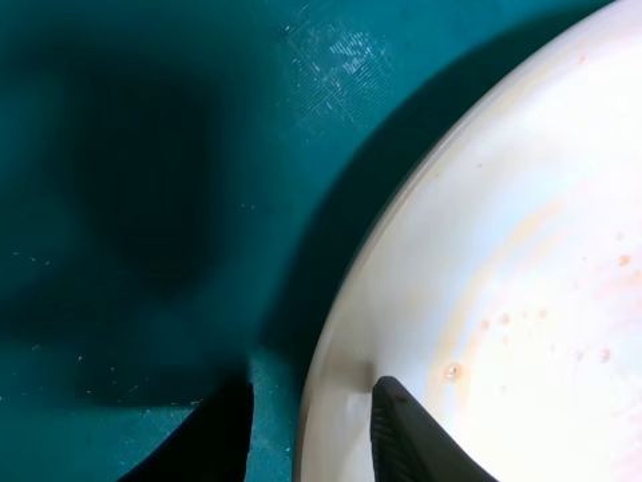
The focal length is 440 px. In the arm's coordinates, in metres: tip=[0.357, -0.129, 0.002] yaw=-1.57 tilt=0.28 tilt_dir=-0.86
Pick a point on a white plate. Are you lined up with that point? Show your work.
White plate: pixel (538, 300)
Going straight down, the gripper lands at: (307, 392)
Error right in the image ≈ 0.058 m
Error up in the image ≈ 0.016 m
Image right, in the arm's axes = (cos(yaw), sin(yaw)) = (cos(-1.57), sin(-1.57)) = (0.001, -1.000)
Image up, in the arm's axes = (-sin(yaw), cos(yaw)) = (1.000, 0.001)
Move = error right × image right + error up × image up = 0.058 × (0.001, -1.000) + 0.016 × (1.000, 0.001) = (0.016, -0.058) m
Goal = tip + move = (0.357, -0.129) + (0.016, -0.058) = (0.373, -0.187) m
Distance to move = √(0.016² + (-0.058)²) = 0.060 m
Lined up (within 0.02 m)? 0.060 ≥ 0.02, so no
